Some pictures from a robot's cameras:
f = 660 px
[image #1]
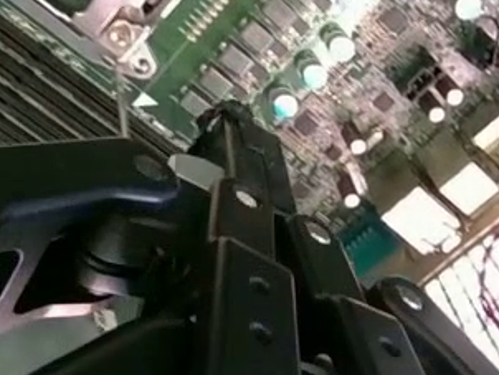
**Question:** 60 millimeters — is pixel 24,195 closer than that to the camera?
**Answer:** no

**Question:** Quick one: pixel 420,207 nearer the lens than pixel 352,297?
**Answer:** no

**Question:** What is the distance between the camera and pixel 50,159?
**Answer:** Maybe 102 millimeters.

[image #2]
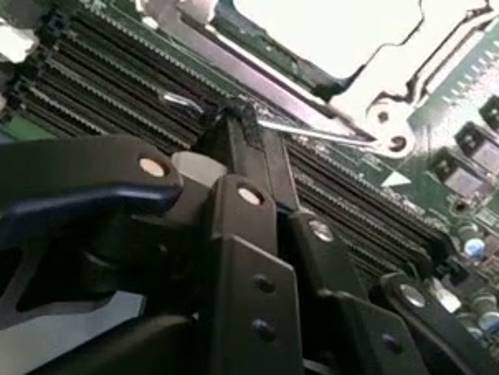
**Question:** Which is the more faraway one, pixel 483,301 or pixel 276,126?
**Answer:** Pixel 483,301 lies farther out.

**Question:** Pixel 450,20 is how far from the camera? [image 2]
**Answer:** Roughly 174 millimeters.

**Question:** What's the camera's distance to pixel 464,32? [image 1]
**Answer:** Looks like 225 millimeters.

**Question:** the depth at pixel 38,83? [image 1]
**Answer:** Roughly 220 millimeters.

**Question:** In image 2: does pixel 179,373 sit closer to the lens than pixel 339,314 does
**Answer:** yes

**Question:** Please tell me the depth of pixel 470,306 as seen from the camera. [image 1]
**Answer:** Estimated at 210 millimeters.

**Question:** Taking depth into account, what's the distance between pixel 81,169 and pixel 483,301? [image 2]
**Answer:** Close to 170 millimeters.

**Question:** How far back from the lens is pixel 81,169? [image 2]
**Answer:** It's 104 millimeters away.

